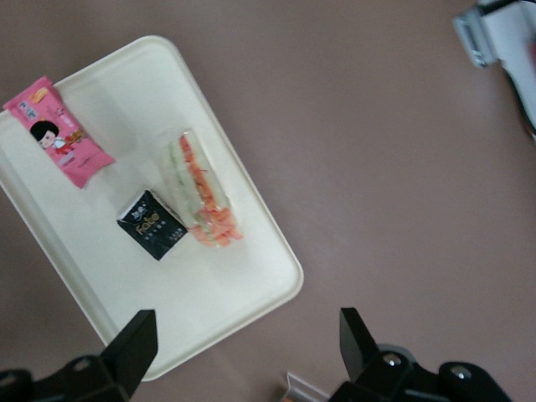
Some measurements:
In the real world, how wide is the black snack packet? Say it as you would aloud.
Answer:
Seven centimetres
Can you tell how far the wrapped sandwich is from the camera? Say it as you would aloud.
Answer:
Thirty-nine centimetres
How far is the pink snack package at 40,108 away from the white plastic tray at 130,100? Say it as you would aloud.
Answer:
Ten centimetres
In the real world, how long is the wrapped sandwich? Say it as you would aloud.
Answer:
Fifteen centimetres
